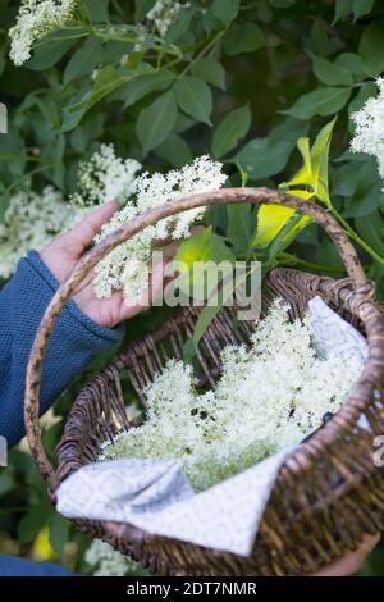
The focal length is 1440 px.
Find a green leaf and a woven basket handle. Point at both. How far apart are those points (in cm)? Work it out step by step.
Green leaf: pixel (210, 315), depth ≈ 134.9 cm
Woven basket handle: pixel (127, 235), depth ≈ 125.0 cm
Gap across the image ≈ 10.2 cm
Depth gap = 134.9 − 125.0 = 9.9 cm
Distance = √(gap across the image² + depth gap²) = √(10.2² + 9.9²) = 14.2 cm
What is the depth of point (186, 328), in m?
1.583
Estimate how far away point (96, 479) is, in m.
1.228
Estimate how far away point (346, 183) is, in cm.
153.3
